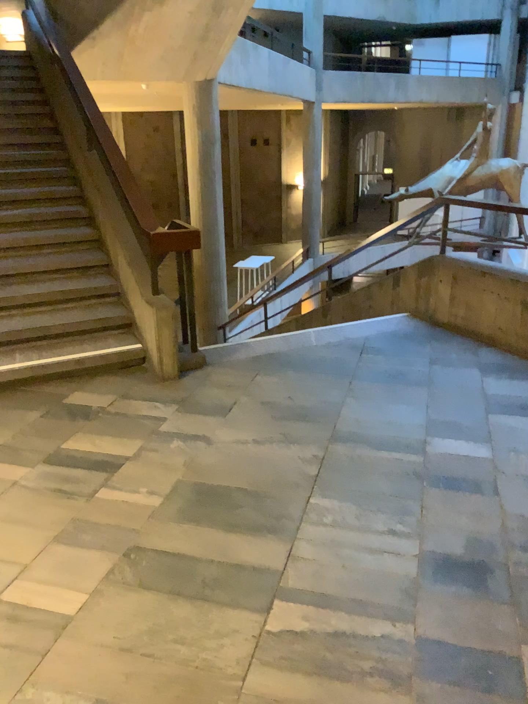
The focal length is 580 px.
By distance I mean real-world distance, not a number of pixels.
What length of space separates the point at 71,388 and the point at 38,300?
3.01 feet

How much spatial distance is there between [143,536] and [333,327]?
2708 millimetres

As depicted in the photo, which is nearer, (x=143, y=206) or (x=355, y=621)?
(x=355, y=621)

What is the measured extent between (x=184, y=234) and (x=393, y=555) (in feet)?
7.33

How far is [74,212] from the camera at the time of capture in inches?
191

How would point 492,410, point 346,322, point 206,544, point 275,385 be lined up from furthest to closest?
point 346,322, point 275,385, point 492,410, point 206,544

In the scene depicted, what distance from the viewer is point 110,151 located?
4.36 metres

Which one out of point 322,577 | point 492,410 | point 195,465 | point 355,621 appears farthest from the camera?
point 492,410

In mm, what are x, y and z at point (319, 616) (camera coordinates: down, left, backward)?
(860, -178, -1848)

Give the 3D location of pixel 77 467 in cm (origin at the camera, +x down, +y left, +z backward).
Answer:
(58, 87, -273)

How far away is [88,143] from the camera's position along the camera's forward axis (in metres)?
4.59

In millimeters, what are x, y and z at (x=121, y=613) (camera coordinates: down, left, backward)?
(865, 456, -1878)

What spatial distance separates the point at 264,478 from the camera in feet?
8.59

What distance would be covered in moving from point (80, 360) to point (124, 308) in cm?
53

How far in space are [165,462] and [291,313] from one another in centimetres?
247

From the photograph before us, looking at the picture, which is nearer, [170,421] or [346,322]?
[170,421]

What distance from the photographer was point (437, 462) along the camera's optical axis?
268 centimetres

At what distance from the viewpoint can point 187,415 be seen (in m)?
3.22

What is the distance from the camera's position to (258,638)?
1781mm

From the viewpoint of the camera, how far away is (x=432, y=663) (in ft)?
5.51

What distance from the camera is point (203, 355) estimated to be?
402 cm

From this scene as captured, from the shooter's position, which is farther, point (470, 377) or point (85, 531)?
point (470, 377)

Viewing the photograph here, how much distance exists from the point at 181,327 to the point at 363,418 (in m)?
1.40
